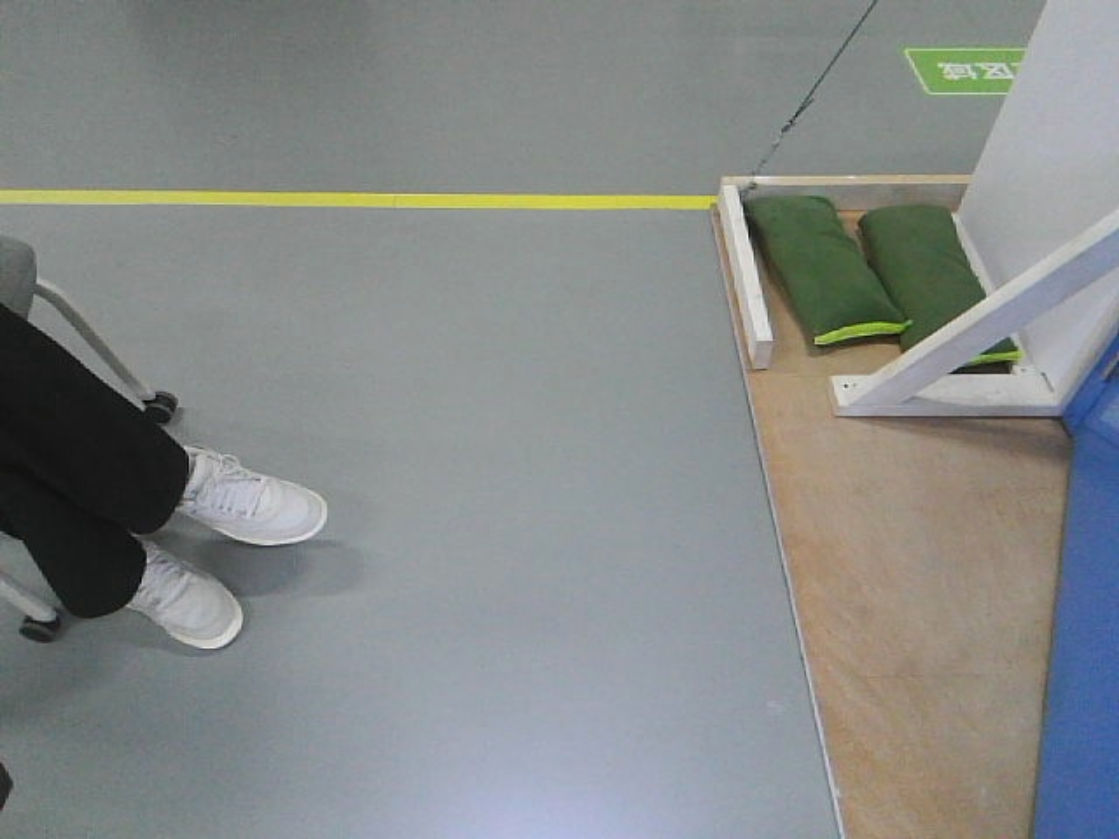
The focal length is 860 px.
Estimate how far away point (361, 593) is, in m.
1.428
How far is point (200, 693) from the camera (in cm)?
133.0
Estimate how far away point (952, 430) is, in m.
1.640
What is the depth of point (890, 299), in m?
1.805
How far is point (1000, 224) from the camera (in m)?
1.776
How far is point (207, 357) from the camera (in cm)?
180.2
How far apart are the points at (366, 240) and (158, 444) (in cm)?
91.0
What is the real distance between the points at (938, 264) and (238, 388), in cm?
148.3
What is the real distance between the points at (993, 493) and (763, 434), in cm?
40.9
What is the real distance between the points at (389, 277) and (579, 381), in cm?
52.2
